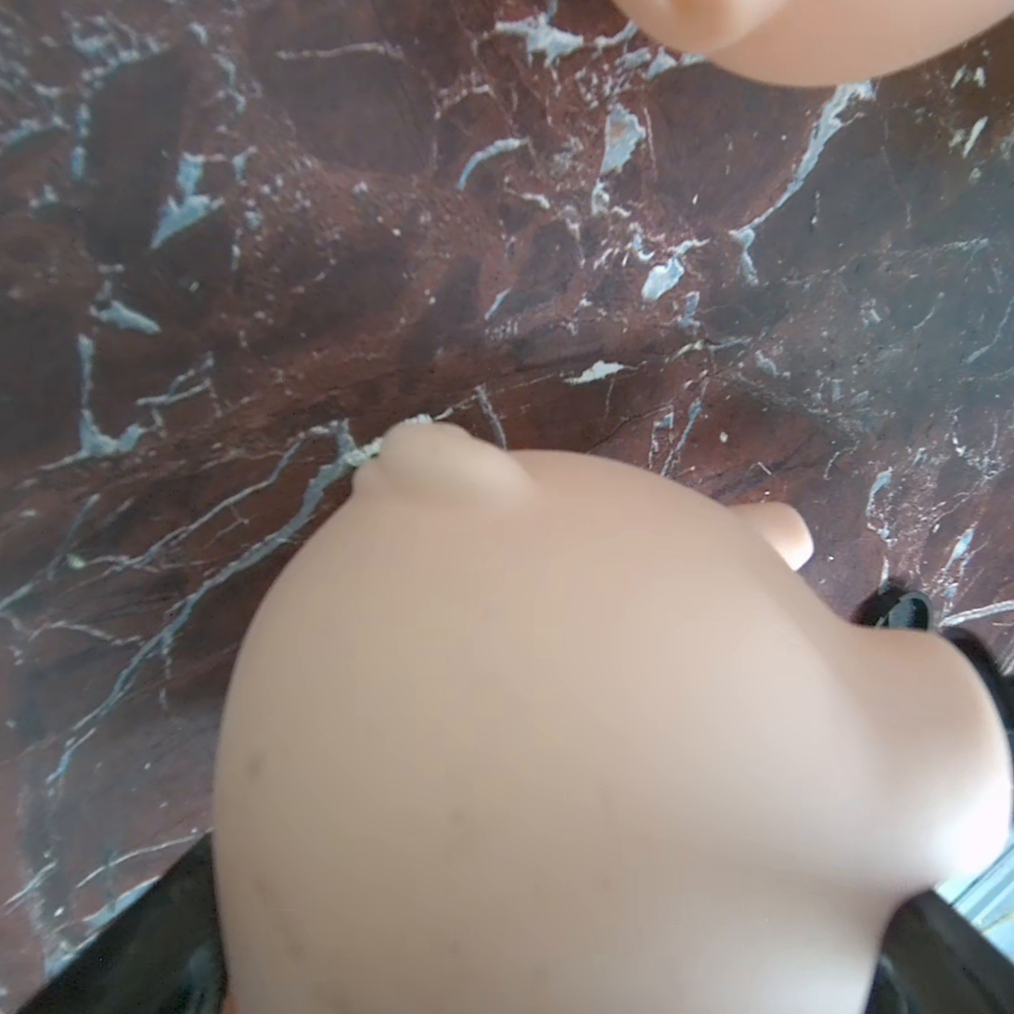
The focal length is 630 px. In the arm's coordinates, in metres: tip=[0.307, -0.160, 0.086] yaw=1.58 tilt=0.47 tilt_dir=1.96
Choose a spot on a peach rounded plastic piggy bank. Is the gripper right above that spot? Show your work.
Peach rounded plastic piggy bank: at (766, 754)
Going straight down, the gripper lands at: (411, 636)
Offset right in the picture ≈ 0.015 m
Offset up in the picture ≈ 0.031 m (measured in the arm's xy plane; from this camera angle, the point appears below the landing spot)
Picture right, in the arm's axes = (cos(yaw), sin(yaw)) = (cos(1.58), sin(1.58)) = (-0.009, 1.000)
Picture up, in the arm's axes = (-sin(yaw), cos(yaw)) = (-1.000, -0.009)
Move = offset right · picture right + offset up · picture up = 0.015 · (-0.009, 1.000) + 0.031 · (-1.000, -0.009) = (-0.031, 0.015) m
New position = tip + move = (0.307, -0.160) + (-0.031, 0.015) = (0.276, -0.145) m
Distance to move = √((-0.031)² + 0.015²) = 0.034 m
Lined up (within 0.02 m)? 0.034 ≥ 0.02, so no
